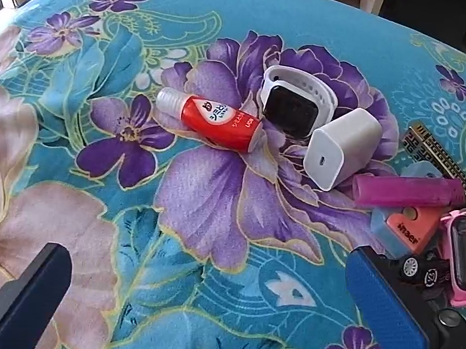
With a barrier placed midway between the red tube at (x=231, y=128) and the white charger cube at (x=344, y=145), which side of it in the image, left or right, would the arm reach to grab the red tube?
Left.
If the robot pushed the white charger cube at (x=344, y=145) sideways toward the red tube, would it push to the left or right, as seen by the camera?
Left.
